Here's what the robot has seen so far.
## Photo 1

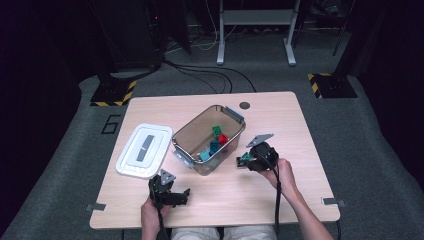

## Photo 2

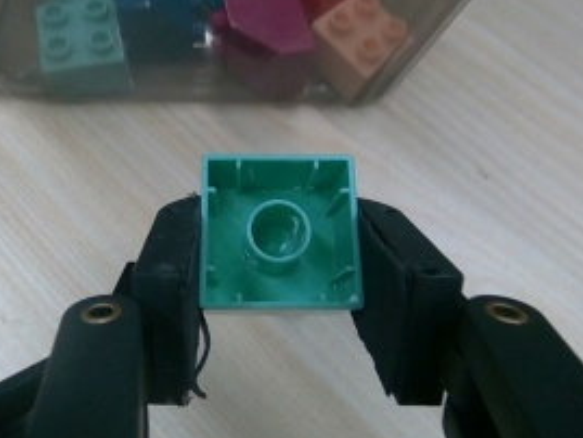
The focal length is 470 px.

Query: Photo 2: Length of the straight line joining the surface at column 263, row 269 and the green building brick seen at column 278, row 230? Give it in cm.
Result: Approx. 1.3 centimetres.
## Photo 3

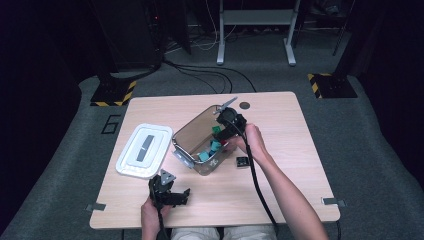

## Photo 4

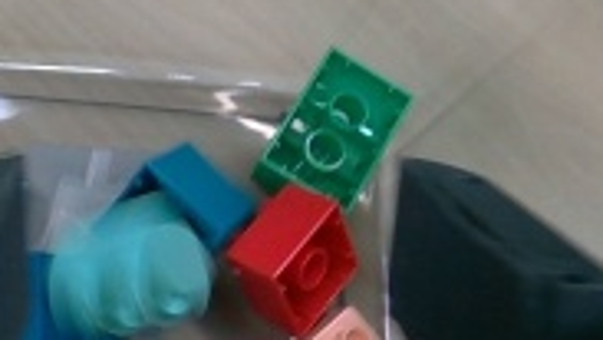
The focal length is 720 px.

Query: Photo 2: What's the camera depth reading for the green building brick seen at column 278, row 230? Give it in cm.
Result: Approx. 10.8 centimetres.
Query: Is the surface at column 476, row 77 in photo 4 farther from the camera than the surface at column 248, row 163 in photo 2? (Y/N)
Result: Y.
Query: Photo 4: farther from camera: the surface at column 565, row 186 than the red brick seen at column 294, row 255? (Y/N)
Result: Y.
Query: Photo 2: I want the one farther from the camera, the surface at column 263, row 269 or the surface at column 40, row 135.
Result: The surface at column 40, row 135.
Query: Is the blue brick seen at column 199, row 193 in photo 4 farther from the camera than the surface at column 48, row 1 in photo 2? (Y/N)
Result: Y.
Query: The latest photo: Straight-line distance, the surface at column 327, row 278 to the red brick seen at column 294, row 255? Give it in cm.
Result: Approx. 2.3 centimetres.
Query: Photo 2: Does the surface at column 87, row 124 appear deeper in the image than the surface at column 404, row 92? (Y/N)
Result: N.
